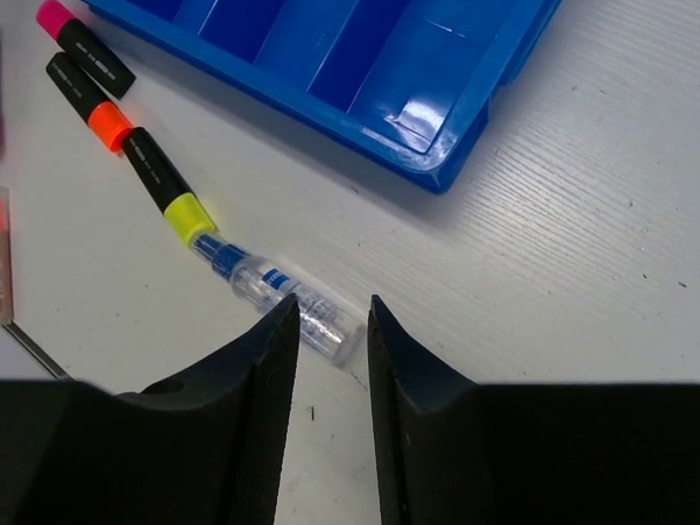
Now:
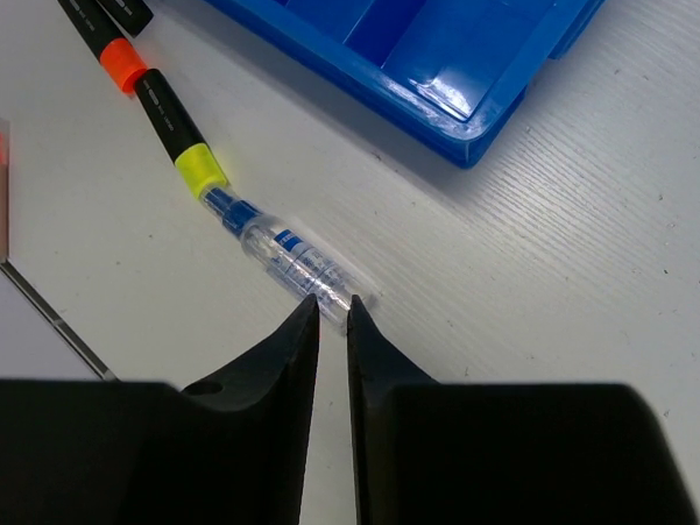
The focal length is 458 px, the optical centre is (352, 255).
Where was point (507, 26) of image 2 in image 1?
[465, 56]
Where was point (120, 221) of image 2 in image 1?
[117, 274]
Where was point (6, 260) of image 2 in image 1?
[11, 321]
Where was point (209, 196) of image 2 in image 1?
[197, 242]
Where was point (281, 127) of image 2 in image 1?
[262, 170]
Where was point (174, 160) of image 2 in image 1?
[163, 211]
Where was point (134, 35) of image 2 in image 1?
[119, 97]
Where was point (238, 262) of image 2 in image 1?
[231, 304]
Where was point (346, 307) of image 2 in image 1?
[338, 340]
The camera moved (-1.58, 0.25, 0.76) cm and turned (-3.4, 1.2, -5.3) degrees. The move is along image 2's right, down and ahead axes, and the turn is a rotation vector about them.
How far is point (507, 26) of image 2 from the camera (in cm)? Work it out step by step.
In image 1: (465, 56)
Lens distortion: small
Without the rotation = (465, 56) rotated by (3.4, -1.2, 5.3) degrees = (477, 35)
Disparity in x = 477 - 507 = -30 px
Pixels from centre = 477 - 352 = 125 px
Depth = (focal length · move right - pixels from centre · move ahead) / disparity = (458 · (-1.58) - 125 · 0.76) / (-30) = (-723.64 - 95) / (-30) = -818.64 / (-30) = 27.3 cm
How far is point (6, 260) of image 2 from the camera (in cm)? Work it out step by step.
In image 1: (11, 321)
Lens distortion: small
Without the rotation = (11, 321) rotated by (3.4, -1.2, 5.3) degrees = (-6, 262)
Disparity in x = -6 - 6 = -12 px
Pixels from centre = -6 - 352 = -358 px
Depth = (focal length · move right - pixels from centre · move ahead) / disparity = (458 · (-1.58) - (-358) · 0.76) / (-12) = (-723.64 - (-272.08)) / (-12) = -451.56 / (-12) = 37.6 cm
